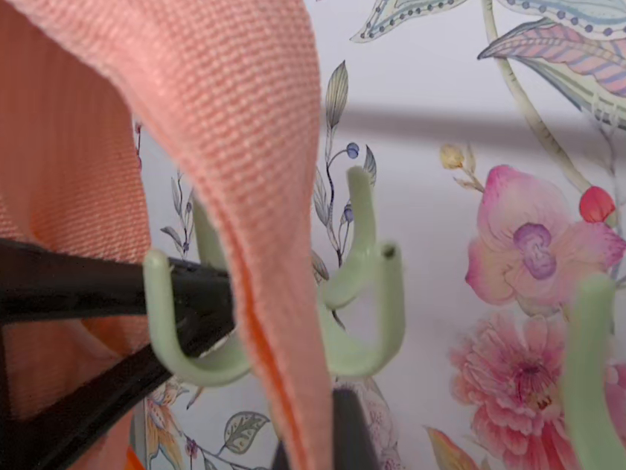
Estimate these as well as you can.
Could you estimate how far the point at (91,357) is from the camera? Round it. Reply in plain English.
The scene depth at the point at (91,357) is 14 cm.
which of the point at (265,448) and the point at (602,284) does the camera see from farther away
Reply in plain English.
Of the point at (265,448) and the point at (602,284), the camera is farther from the point at (265,448).
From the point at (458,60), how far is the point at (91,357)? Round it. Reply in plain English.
Between the point at (458,60) and the point at (91,357), the distance is 26 cm.
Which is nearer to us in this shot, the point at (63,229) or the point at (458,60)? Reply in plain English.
Comparing the point at (63,229) with the point at (458,60), the nearer to the camera is the point at (63,229).
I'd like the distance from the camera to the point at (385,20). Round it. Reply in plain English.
From where the picture was taken, the point at (385,20) is about 34 cm away.
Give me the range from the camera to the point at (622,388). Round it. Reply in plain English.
The estimated depth of the point at (622,388) from the camera is 29 cm.
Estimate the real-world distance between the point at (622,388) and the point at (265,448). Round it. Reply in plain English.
Taking depth into account, the point at (622,388) and the point at (265,448) are 36 cm apart.
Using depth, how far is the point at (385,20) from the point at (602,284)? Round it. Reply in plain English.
A string stretched from the point at (385,20) to the point at (602,284) would measure 21 cm.
